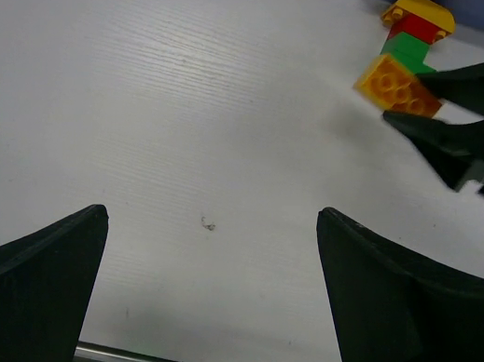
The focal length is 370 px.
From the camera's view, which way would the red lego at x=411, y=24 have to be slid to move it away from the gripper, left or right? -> right
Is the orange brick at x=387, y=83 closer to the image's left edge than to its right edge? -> no
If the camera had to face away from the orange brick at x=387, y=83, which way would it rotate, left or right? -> left
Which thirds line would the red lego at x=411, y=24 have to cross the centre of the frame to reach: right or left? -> left
